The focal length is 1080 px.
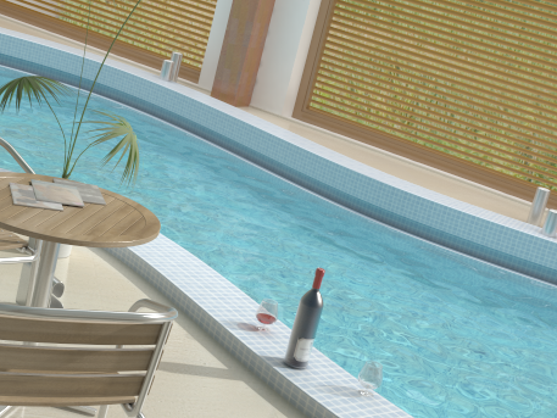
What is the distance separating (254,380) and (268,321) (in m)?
0.38

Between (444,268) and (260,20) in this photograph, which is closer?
(444,268)

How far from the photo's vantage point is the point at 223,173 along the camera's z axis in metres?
9.07

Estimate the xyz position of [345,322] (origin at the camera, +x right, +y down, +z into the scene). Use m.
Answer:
(0.39, 0.66, 6.27)

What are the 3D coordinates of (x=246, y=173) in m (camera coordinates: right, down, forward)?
(-0.27, -0.30, 9.28)

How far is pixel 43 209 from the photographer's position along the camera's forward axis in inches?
144

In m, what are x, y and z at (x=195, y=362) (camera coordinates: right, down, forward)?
(-0.35, 0.64, 4.55)

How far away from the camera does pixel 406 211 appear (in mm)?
8587

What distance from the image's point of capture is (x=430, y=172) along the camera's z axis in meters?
10.0

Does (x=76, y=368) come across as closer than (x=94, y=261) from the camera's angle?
Yes

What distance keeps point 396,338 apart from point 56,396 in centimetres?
345

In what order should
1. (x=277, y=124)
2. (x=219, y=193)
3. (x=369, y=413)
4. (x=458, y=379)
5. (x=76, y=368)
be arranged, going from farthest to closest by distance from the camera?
(x=277, y=124)
(x=219, y=193)
(x=458, y=379)
(x=369, y=413)
(x=76, y=368)

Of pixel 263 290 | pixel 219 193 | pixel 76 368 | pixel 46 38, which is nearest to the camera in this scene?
pixel 76 368

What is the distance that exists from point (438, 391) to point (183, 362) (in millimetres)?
1655

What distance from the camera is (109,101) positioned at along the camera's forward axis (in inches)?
425

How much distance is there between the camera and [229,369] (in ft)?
15.0

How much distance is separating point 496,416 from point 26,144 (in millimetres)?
4495

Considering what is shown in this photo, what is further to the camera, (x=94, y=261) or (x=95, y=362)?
(x=94, y=261)

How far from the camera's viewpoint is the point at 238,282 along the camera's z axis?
6.48m

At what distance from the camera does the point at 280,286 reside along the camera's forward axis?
659cm

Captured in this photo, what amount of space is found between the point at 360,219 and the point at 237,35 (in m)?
2.88

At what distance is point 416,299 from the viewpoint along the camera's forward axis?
23.1 ft

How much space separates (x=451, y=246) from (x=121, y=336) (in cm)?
583
